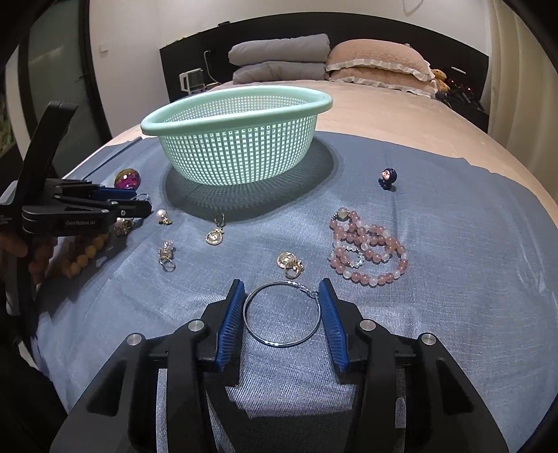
[request] Does the photo show a gold charm?
[reply] yes
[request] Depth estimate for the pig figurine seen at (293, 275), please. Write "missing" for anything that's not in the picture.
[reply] missing
